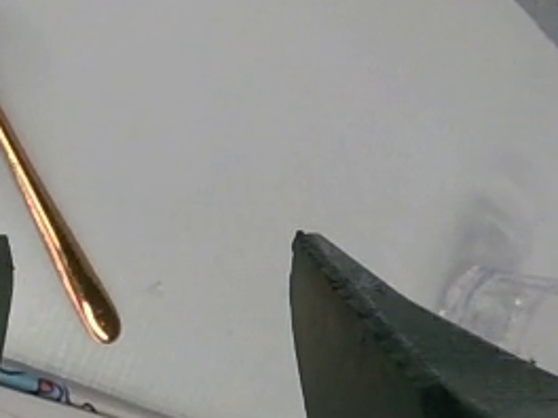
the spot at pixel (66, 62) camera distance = 0.24 metres
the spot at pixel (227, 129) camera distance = 0.29 metres
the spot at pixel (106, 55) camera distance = 0.25 metres
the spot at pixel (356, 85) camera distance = 0.32 metres
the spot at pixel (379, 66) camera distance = 0.33 metres
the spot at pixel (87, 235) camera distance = 0.26 metres
